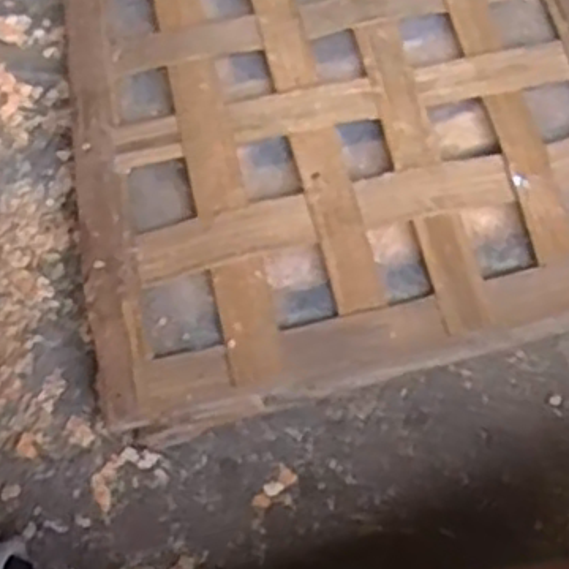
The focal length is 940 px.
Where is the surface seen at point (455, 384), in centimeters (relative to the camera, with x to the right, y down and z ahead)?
(9.3, 5.4, 51.2)

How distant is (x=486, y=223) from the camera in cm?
54.2

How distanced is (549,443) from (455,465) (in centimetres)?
5.0

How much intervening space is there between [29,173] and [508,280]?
30.5cm

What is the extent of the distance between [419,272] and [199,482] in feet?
0.536

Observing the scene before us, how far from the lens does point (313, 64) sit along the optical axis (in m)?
0.593

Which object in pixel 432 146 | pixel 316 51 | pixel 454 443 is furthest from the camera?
pixel 316 51

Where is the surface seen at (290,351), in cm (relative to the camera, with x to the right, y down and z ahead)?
(0.3, 3.5, 50.4)

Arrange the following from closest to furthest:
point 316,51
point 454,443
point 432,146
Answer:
point 454,443, point 432,146, point 316,51

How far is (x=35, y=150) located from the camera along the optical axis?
608 millimetres

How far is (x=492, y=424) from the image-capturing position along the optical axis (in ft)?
1.640

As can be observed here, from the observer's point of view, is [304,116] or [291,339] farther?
[304,116]

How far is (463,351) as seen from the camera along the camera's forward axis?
50.6 cm

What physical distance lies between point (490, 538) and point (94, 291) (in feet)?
0.802

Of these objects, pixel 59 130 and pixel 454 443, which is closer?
pixel 454 443

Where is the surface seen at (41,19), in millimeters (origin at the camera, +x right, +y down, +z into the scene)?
(-168, -184, 653)

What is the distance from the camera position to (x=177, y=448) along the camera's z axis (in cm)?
51.1

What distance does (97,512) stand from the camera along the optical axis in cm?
50.7

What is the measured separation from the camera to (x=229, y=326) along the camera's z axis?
0.511 metres

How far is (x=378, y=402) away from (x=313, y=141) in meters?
0.158

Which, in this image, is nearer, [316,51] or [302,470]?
[302,470]

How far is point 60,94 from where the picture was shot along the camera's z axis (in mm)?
624

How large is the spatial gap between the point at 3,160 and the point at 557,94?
354 mm
